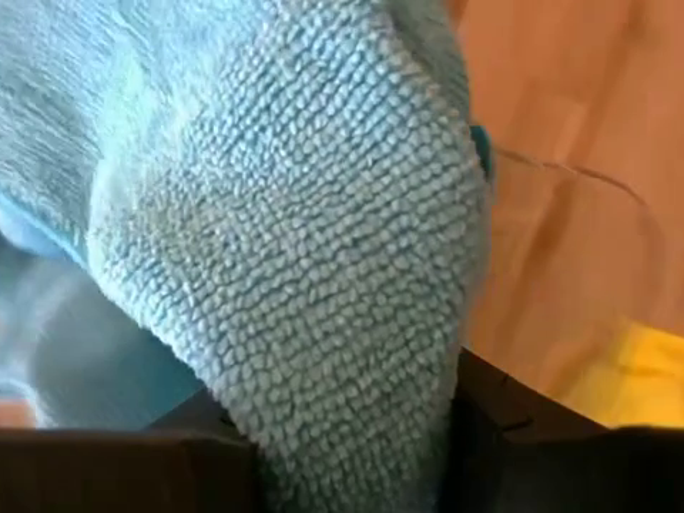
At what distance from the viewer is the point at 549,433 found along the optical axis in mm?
57

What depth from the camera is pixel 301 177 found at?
0.233 feet

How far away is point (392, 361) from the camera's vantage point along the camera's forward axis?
0.216 feet

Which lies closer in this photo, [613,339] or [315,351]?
[315,351]

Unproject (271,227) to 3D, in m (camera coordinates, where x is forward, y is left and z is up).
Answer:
(0.069, 0.011, 0.004)

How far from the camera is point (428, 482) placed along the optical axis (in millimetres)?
70

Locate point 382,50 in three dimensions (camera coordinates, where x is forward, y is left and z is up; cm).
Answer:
(7.1, -0.6, 3.1)

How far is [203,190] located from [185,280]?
0.051 ft

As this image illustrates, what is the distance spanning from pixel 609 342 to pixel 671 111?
5.58 inches

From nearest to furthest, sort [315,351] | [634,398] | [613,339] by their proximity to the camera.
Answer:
[315,351] < [634,398] < [613,339]

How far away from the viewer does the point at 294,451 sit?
61 millimetres

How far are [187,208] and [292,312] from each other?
2.5 centimetres

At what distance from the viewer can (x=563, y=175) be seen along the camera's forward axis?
0.275m

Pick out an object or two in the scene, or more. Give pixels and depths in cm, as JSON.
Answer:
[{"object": "teal towel", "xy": [281, 242], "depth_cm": 6.8}]

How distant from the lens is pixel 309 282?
0.065 m

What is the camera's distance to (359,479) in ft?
0.209

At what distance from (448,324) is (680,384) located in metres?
0.265

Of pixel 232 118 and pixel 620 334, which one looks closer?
pixel 232 118
